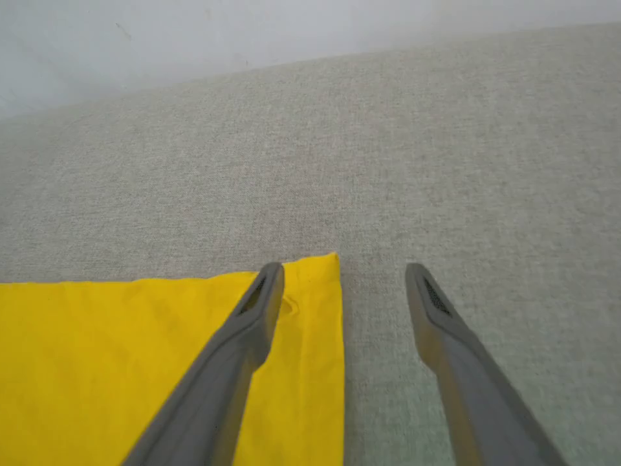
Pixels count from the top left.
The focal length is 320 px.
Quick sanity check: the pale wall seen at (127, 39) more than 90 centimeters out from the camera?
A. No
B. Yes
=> A
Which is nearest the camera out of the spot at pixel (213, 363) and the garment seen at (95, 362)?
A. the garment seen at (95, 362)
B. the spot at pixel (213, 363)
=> B
